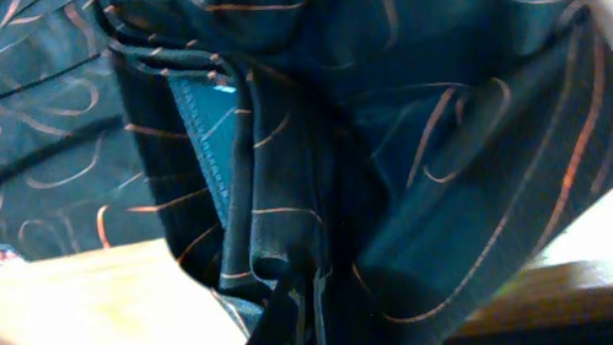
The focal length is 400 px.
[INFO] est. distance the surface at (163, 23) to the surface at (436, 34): 88 mm
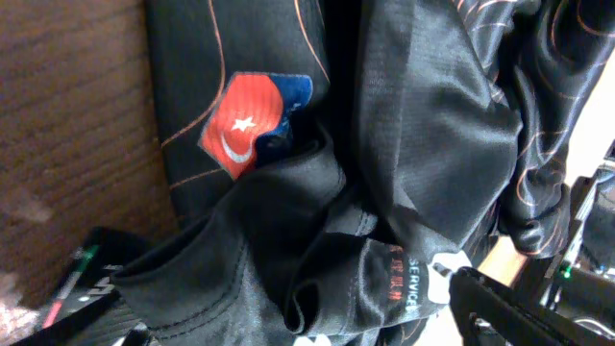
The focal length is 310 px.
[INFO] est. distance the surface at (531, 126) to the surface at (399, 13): 168 mm
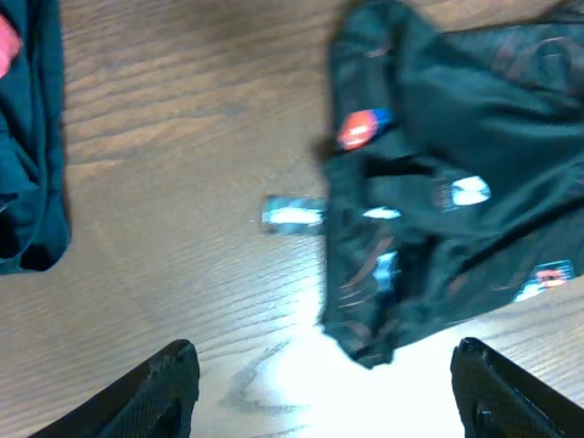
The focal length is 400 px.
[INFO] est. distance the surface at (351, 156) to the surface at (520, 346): 226 mm
